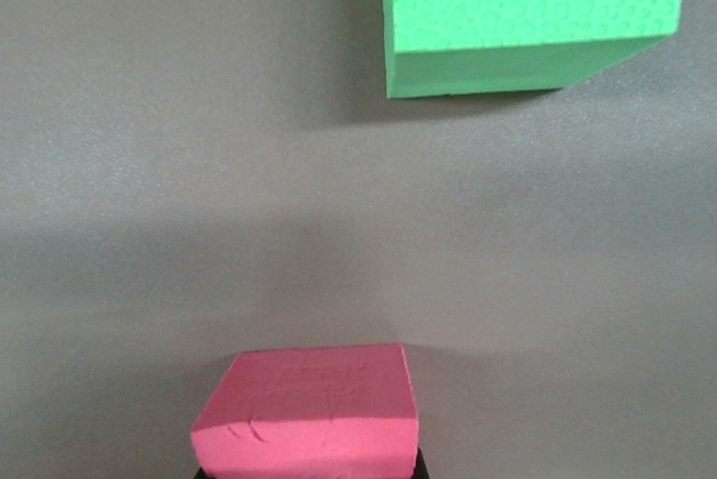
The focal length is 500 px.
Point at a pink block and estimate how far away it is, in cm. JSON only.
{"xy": [306, 434], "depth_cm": 12.7}
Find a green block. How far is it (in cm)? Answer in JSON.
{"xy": [459, 38], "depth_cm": 10.6}
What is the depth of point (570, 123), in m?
0.166
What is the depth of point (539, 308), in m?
0.180
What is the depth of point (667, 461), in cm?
19.1
